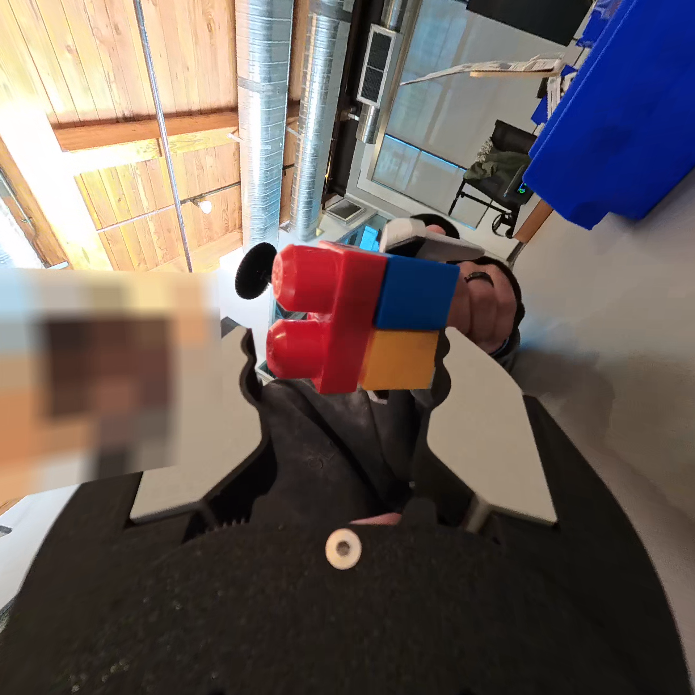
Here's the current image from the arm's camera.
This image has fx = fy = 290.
(1) pixel (333, 221) further from lens than pixel (287, 12)
Solution: yes
(2) pixel (60, 162) further from lens than pixel (591, 420)
Solution: yes
(3) pixel (583, 313) further from lens than pixel (347, 151)
Solution: no
(4) What distance separates pixel (178, 104) from the camera? Roughly is fine.
Solution: 2.5 m
(5) Straight-line distance, pixel (333, 221) to pixel (583, 313)? Roughly is fine.
Solution: 4.8 m
(6) Can you measure pixel (60, 162) to pixel (287, 12)? Roughly is fine.
Solution: 2.0 m
